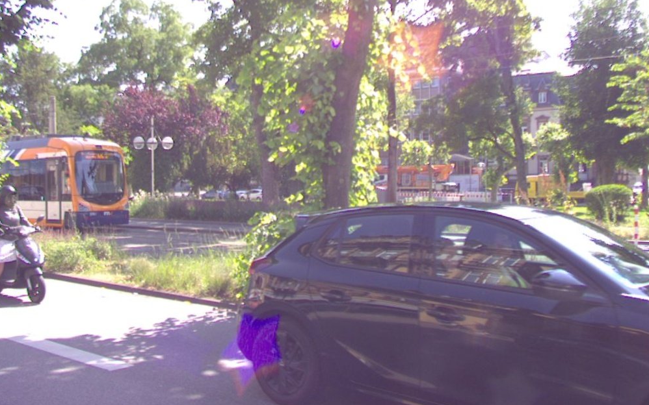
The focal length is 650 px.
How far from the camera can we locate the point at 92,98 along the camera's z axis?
54569 millimetres

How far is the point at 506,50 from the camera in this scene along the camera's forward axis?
4698cm

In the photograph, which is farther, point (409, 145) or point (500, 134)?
point (500, 134)

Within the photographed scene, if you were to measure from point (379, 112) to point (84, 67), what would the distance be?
5845cm

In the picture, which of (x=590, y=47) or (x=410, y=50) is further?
(x=590, y=47)

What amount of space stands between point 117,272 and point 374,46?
19.8 feet

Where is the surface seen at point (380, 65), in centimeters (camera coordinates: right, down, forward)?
(74, -178, 874)

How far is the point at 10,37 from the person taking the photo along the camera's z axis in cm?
1428

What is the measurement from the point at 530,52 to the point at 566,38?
4.70 meters

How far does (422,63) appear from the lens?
343 inches

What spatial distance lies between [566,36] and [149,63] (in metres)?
36.2

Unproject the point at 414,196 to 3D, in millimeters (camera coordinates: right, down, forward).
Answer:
(634, -42, 4713)

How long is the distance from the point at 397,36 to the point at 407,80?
2.25 ft

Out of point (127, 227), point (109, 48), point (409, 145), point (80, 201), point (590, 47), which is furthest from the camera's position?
point (109, 48)

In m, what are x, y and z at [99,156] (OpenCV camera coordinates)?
(-7.79, -1.57, 21.75)

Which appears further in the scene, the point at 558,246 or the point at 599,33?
the point at 599,33

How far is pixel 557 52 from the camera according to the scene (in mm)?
44927

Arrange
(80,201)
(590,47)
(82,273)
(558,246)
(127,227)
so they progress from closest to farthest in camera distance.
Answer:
1. (558,246)
2. (82,273)
3. (80,201)
4. (127,227)
5. (590,47)

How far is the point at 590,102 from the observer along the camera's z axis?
41.7m

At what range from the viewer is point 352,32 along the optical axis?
8434mm

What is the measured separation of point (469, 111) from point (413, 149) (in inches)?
1408

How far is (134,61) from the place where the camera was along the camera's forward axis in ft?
214

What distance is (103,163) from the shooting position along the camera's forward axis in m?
22.0
